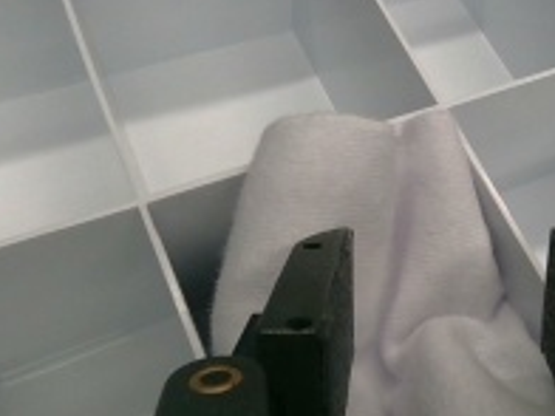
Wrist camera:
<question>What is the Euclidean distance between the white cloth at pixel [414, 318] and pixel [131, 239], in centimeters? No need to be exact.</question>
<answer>~5 centimeters</answer>
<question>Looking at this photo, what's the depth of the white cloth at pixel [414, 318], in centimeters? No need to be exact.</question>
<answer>~11 centimeters</answer>
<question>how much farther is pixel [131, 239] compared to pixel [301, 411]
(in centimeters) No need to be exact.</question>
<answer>~5 centimeters</answer>
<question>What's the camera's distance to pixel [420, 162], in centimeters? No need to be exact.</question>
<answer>~12 centimeters</answer>
